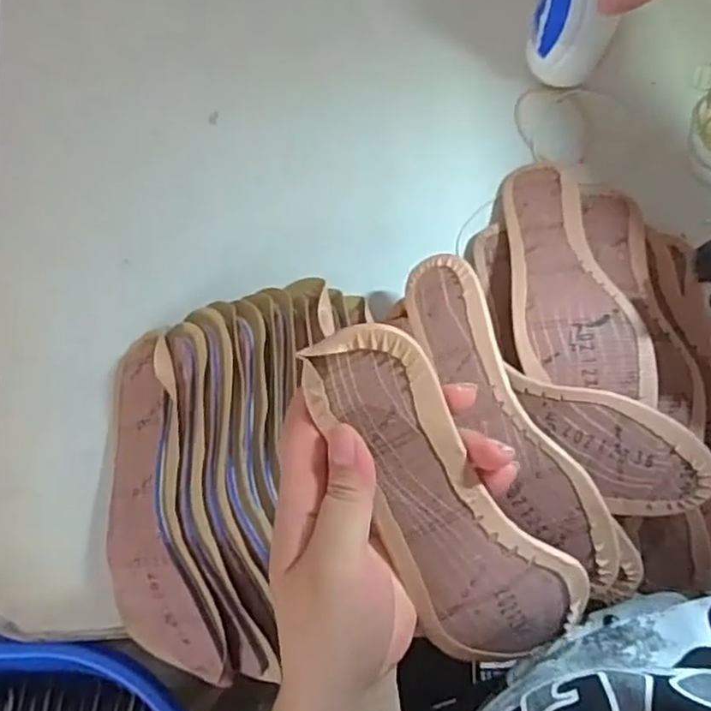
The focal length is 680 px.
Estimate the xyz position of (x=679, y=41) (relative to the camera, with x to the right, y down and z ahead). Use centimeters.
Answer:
(24.9, -24.1, 52.4)

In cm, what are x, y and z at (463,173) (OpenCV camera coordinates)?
(8.2, -14.0, 52.4)

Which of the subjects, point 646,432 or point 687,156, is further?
point 687,156

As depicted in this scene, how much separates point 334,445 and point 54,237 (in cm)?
33.0

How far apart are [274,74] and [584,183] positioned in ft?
0.83

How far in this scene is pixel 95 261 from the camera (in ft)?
1.66

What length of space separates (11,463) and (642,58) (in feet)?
1.82

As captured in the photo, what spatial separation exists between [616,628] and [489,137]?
35.7cm

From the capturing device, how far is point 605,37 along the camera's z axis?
0.47 metres

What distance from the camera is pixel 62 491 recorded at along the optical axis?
48.3 cm

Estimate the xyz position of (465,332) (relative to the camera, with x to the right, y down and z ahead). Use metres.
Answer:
(0.070, -0.014, 0.435)

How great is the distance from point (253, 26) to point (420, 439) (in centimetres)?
39.6

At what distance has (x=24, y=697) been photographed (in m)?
0.50

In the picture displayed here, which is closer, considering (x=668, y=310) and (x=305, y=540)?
(x=305, y=540)

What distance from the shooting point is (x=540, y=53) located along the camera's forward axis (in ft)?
1.61

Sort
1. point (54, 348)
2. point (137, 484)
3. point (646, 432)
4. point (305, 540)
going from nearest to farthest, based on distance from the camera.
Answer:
point (305, 540) < point (646, 432) < point (137, 484) < point (54, 348)

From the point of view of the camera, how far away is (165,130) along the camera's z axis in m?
0.52

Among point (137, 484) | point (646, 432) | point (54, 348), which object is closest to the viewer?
point (646, 432)

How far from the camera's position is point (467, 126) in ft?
1.74

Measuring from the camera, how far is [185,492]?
1.415ft

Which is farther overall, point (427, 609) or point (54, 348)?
point (54, 348)

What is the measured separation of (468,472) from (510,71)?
36.1cm

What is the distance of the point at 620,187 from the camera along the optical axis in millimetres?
511
